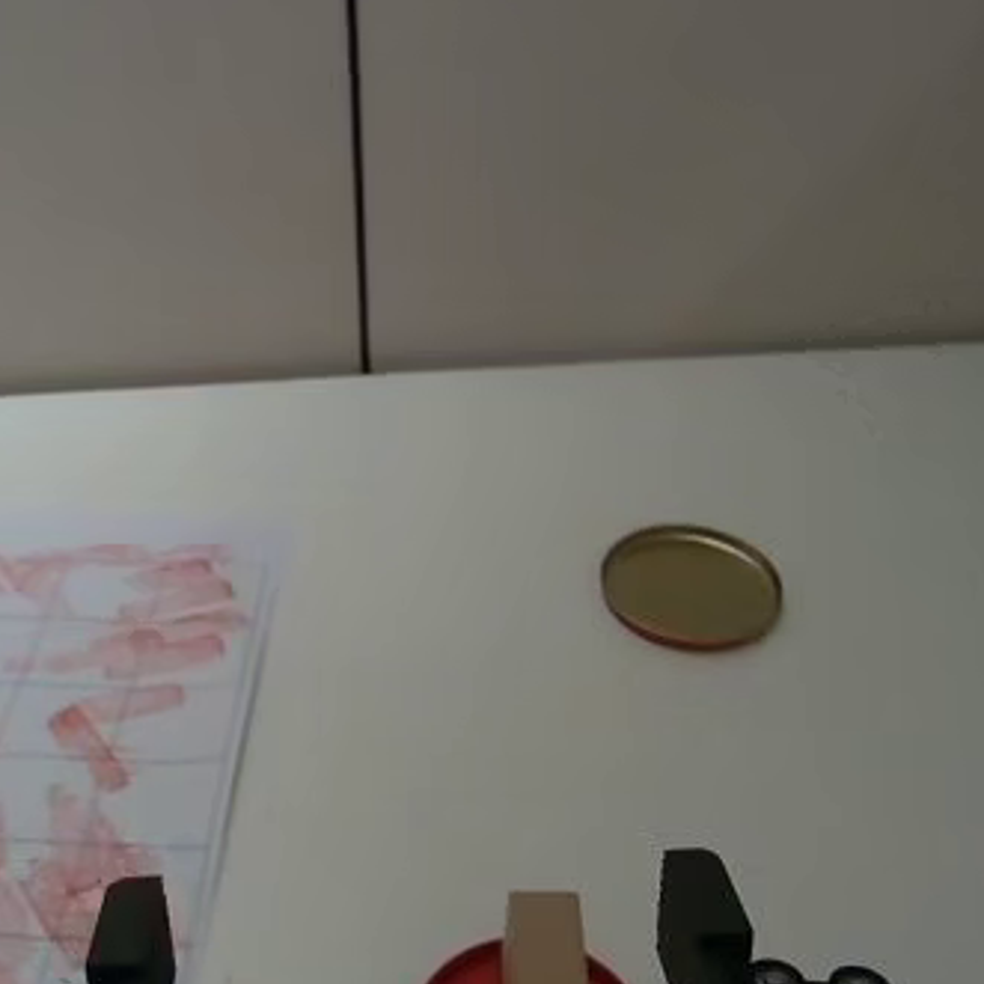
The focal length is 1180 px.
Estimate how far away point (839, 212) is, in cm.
51.1
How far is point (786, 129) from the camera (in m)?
0.484
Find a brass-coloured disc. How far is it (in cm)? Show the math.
Location: (700, 590)
Opposite edges: (604, 587), (780, 587)
Size in pixels = 780 - 604 = 176 px
Real size ≈ 6.5 cm
Distance = focal length * real size / size in pixels = 1180 * 6.5 / 176 = 43.6 cm
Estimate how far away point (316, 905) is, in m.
0.345
